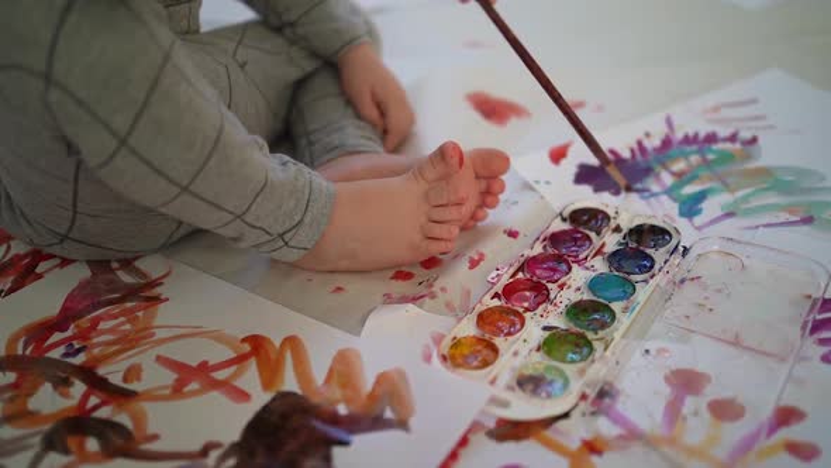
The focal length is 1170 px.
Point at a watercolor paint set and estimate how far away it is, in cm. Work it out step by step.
Pixel: (561, 309)
Endpoints: (488, 382), (648, 216)
Apparent size = √((648 − 488)² + (382 − 216)²) = 231 px
True size ≈ 14.0 cm
Depth = focal length × true size / apparent size = 1170 × 14.0 / 231 = 70.9 cm
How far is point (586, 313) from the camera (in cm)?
70.5
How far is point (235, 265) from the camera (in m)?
0.77
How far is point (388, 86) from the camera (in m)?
0.86
